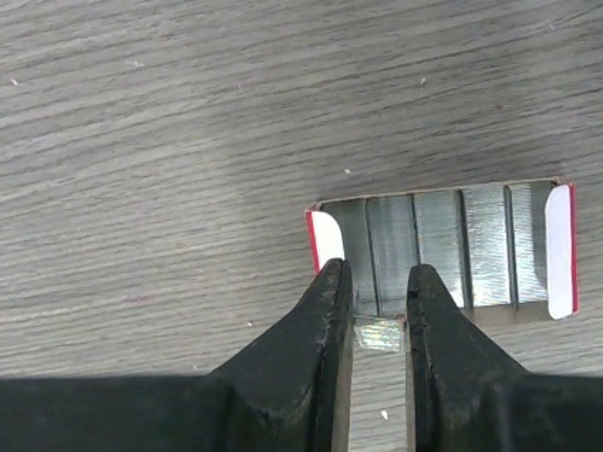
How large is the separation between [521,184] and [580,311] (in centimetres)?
4.5

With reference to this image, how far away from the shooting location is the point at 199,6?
0.550 feet

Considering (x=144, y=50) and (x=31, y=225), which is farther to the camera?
(x=31, y=225)

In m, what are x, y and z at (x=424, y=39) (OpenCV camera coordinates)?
(0.033, -0.050, 0.160)

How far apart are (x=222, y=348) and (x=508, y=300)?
0.088 meters

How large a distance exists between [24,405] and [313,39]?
0.144m

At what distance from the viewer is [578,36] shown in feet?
0.503

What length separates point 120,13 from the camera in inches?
6.76

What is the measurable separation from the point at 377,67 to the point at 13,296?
0.131 metres

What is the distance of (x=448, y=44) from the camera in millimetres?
160

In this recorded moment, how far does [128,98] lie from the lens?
0.178 m

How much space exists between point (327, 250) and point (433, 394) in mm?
99

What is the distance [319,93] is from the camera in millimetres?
169

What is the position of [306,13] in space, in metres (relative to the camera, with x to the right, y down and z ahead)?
(0.002, -0.057, 0.164)

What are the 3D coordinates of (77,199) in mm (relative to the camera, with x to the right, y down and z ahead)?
(-64, -8, 189)

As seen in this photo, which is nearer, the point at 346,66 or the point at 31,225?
the point at 346,66

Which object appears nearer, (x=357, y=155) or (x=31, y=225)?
(x=357, y=155)

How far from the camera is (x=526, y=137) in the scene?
0.163 metres

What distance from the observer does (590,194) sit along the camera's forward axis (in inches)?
6.47

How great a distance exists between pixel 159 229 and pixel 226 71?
0.166 ft

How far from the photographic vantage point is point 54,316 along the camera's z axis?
0.202 meters
